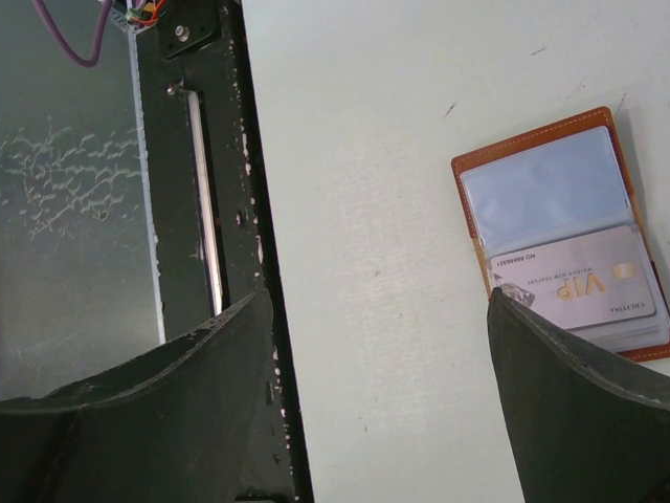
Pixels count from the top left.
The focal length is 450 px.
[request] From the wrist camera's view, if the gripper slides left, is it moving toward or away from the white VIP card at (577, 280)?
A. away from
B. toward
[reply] A
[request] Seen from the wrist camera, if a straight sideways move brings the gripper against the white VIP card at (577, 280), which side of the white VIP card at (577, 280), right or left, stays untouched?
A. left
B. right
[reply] B
